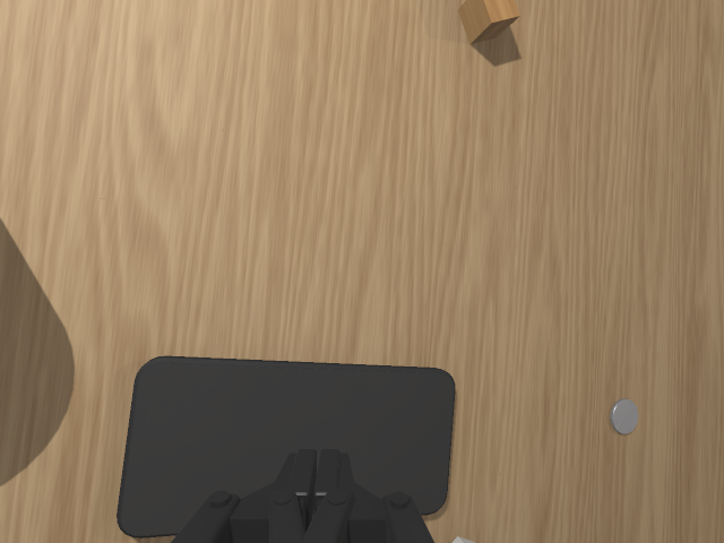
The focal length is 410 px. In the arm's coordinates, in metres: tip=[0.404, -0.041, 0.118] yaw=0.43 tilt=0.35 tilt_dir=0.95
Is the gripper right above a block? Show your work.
Block: at (487, 18)
Going straight down, the gripper lands at: (288, 410)
Offset right in the picture ≈ 0.098 m
Offset up in the picture ≈ 0.197 m
Picture right, in the arm's axes = (cos(yaw), sin(yaw)) = (cos(0.43), sin(0.43)) = (0.909, 0.417)
Picture up, in the arm's axes = (-sin(yaw), cos(yaw)) = (-0.417, 0.909)
Move = offset right · picture right + offset up · picture up = 0.098 · (0.909, 0.417) + 0.197 · (-0.417, 0.909) = (0.007, 0.220) m
New position = tip + move = (0.404, -0.041) + (0.007, 0.220) = (0.411, 0.179) m
Distance to move = √(0.007² + 0.220²) = 0.220 m
Lined up (within 0.02 m)? 0.220 ≥ 0.02, so no
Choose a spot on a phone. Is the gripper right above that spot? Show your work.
Phone: at (269, 417)
Going straight down, the gripper lands at: (288, 410)
Offset right in the picture ≈ -0.008 m
Offset up in the picture ≈ -0.003 m
Picture right, in the arm's axes = (cos(yaw), sin(yaw)) = (cos(0.43), sin(0.43)) = (0.909, 0.417)
Picture up, in the arm's axes = (-sin(yaw), cos(yaw)) = (-0.417, 0.909)
Move = offset right · picture right + offset up · picture up = -0.008 · (0.909, 0.417) + (-0.003) · (-0.417, 0.909) = (-0.006, -0.006) m
New position = tip + move = (0.404, -0.041) + (-0.006, -0.006) = (0.398, -0.047) m
Distance to move = √((-0.006)² + (-0.006)²) = 0.008 m
Lined up (within 0.02 m)? 0.008 < 0.02, so yes
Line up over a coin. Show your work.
Coin: at (623, 416)
Going straight down, the gripper lands at: (288, 410)
Offset right in the picture ≈ 0.209 m
Offset up in the picture ≈ -0.022 m
Picture right, in the arm's axes = (cos(yaw), sin(yaw)) = (cos(0.43), sin(0.43)) = (0.909, 0.417)
Picture up, in the arm's axes = (-sin(yaw), cos(yaw)) = (-0.417, 0.909)
Move = offset right · picture right + offset up · picture up = 0.209 · (0.909, 0.417) + (-0.022) · (-0.417, 0.909) = (0.199, 0.067) m
New position = tip + move = (0.404, -0.041) + (0.199, 0.067) = (0.603, 0.026) m
Distance to move = √(0.199² + 0.067²) = 0.210 m
Lined up before the move (within 0.02 m)? 0.210 ≥ 0.02, so no
